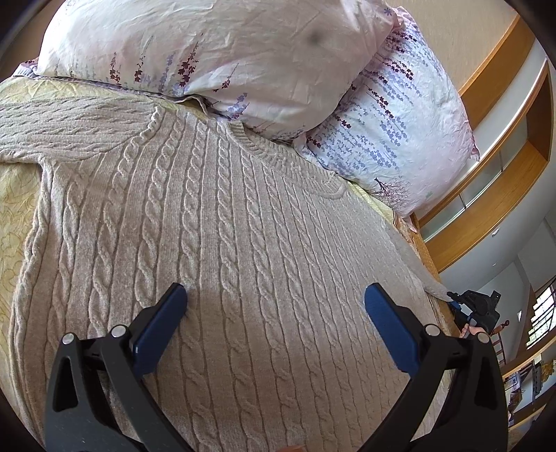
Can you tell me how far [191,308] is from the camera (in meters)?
0.105

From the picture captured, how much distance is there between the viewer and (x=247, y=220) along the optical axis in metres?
0.178

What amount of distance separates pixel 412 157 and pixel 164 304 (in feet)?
1.540

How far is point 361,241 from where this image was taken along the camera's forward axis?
28.2cm

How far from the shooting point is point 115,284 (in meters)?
0.085

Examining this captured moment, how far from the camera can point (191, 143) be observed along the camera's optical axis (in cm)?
19.7

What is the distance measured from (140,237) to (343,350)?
16.6cm

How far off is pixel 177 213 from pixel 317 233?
0.147m

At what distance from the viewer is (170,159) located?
0.164 meters

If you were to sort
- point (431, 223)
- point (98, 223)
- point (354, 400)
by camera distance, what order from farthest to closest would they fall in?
point (431, 223), point (354, 400), point (98, 223)

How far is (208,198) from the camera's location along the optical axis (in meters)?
0.166

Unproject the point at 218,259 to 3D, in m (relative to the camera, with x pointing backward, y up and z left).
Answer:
(-0.136, -0.021, 0.038)

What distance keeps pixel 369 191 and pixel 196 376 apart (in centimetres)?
47.0

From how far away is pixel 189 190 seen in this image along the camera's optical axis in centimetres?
15.7

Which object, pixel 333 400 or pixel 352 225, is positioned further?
pixel 352 225

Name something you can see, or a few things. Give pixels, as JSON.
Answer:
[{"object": "beige cable-knit sweater", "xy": [226, 226]}]

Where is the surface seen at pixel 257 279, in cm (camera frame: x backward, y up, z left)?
(-14.6, -3.7, 1.4)

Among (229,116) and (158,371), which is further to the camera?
(229,116)
